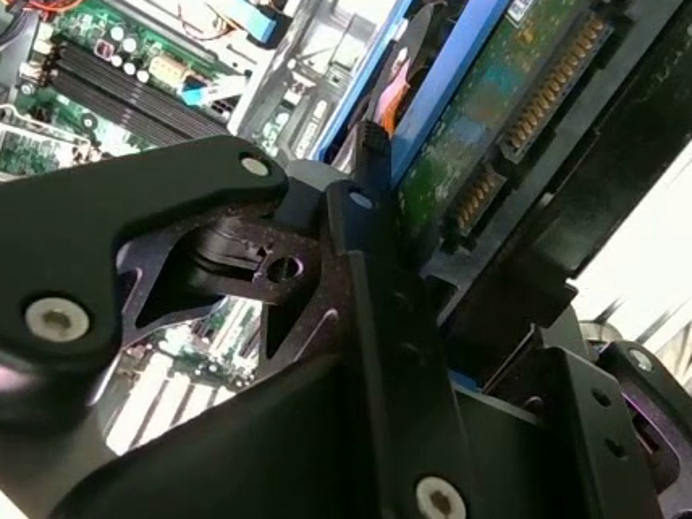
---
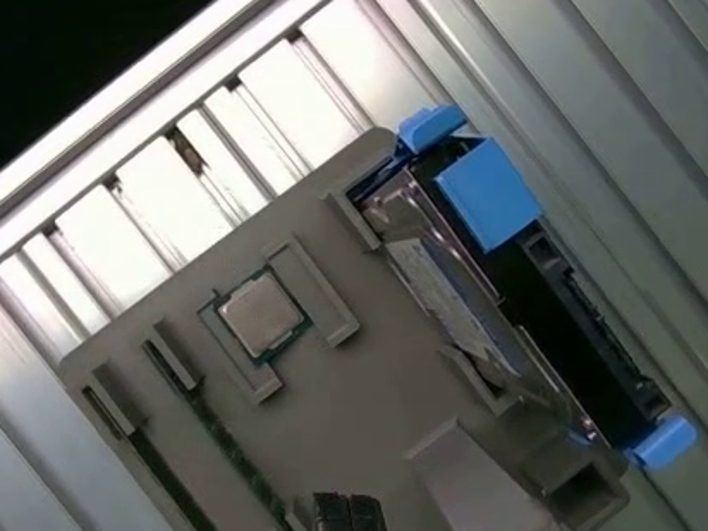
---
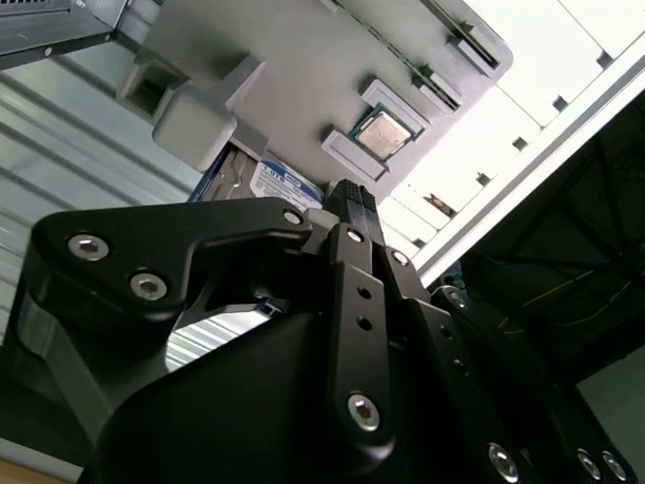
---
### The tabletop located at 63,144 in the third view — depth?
The depth is 340 mm.

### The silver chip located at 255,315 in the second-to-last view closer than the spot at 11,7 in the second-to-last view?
Yes.

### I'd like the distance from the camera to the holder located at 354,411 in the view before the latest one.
341 mm, roughly.

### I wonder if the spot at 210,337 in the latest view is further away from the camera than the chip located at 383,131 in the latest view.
Yes.

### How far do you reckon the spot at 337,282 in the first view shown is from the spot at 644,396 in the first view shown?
I get 59 mm.

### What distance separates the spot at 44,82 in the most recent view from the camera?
About 314 mm from the camera.

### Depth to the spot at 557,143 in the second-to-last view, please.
Roughly 357 mm.

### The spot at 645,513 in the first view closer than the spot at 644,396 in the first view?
Yes.

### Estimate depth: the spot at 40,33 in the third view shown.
217 mm.

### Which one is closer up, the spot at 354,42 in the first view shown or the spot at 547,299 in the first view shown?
I'd say the spot at 547,299 in the first view shown.

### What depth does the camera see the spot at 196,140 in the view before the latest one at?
341 mm or so.

